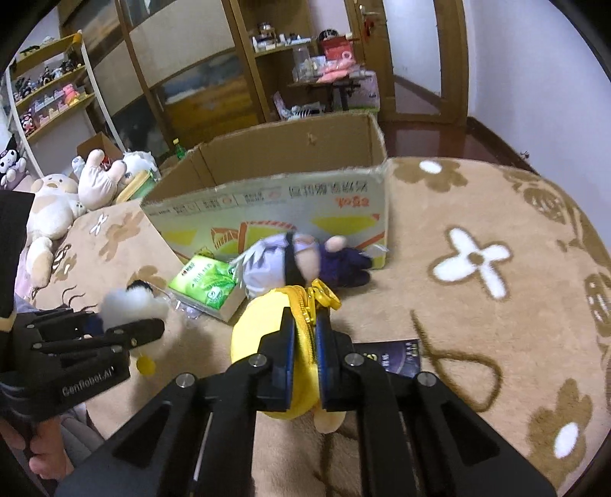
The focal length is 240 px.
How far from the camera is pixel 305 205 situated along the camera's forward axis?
176 millimetres

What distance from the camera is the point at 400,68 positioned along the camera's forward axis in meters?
1.275

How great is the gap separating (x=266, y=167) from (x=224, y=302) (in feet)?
0.651

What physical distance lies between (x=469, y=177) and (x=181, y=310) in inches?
17.06

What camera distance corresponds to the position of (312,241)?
0.596 ft

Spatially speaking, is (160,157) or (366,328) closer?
(366,328)

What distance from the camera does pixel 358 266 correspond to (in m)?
0.188

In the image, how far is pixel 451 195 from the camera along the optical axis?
26.2 centimetres

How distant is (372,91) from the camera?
1126mm

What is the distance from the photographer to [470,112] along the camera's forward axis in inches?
52.66

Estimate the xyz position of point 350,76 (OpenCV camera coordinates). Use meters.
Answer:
(0.203, -0.782, 0.810)

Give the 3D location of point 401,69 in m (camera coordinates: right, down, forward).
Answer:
(0.743, -1.415, 1.280)

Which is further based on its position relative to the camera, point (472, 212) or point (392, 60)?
point (392, 60)

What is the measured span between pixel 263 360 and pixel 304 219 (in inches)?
5.13

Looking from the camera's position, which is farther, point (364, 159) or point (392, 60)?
point (392, 60)

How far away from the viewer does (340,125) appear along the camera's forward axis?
0.249 metres

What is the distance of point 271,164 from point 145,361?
0.275 metres

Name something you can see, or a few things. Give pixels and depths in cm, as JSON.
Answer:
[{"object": "white-haired doll", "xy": [283, 264], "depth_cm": 16.8}, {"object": "yellow plush pouch", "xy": [257, 321], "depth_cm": 12.6}, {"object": "dark card", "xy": [395, 354], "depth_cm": 14.5}, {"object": "green tissue pack", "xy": [204, 285], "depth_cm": 20.8}]
